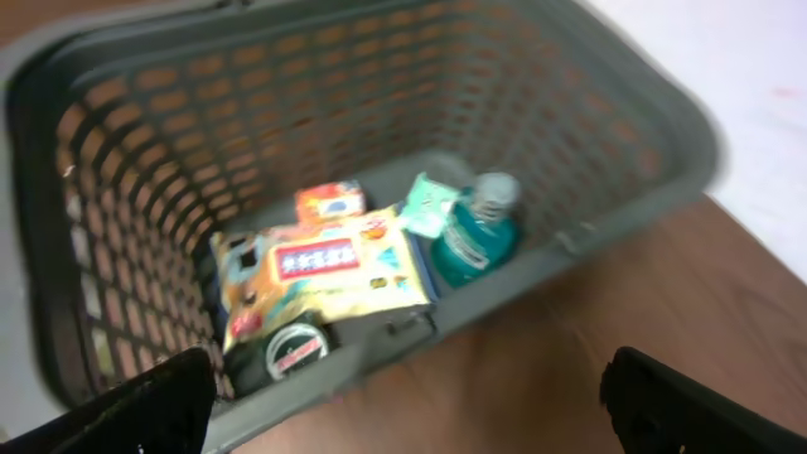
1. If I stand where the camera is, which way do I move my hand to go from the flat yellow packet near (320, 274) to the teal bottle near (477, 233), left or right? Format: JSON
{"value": "right"}
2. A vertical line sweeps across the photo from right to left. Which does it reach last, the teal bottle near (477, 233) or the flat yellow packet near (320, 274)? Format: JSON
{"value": "the flat yellow packet"}
